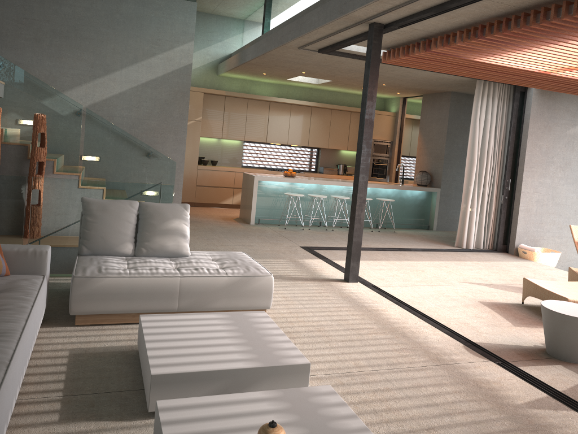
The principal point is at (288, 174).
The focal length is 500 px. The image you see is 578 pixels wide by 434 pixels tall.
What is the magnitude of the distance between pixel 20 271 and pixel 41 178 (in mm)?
1440

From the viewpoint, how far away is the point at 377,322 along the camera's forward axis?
444 centimetres

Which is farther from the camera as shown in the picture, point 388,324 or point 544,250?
point 544,250

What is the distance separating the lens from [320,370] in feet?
11.1

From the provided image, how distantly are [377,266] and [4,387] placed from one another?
5278 mm

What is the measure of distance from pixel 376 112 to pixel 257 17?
12.3ft

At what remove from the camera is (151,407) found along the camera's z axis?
2.59 metres

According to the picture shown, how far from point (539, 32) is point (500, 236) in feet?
16.2

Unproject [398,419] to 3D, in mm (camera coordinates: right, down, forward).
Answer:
(621, 1389, 2837)

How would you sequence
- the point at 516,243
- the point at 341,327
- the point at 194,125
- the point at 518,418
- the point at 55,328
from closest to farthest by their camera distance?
the point at 518,418
the point at 55,328
the point at 341,327
the point at 516,243
the point at 194,125

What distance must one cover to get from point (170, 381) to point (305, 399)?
0.72m

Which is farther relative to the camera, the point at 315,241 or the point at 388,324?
the point at 315,241

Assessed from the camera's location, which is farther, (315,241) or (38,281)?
(315,241)

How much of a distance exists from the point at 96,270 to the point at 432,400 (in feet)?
8.40

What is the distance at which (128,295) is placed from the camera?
12.5 feet

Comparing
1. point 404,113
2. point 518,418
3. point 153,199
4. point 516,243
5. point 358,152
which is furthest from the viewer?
point 404,113

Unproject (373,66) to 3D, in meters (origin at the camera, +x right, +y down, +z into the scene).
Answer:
(0.95, -1.22, 5.59)

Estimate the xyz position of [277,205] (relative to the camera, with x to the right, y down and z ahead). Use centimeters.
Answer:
(-21, 58, 951)

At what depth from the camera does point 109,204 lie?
173 inches

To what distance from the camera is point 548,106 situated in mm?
8597

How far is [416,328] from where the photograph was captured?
440 centimetres

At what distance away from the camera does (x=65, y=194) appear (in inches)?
192

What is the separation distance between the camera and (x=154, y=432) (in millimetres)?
2294
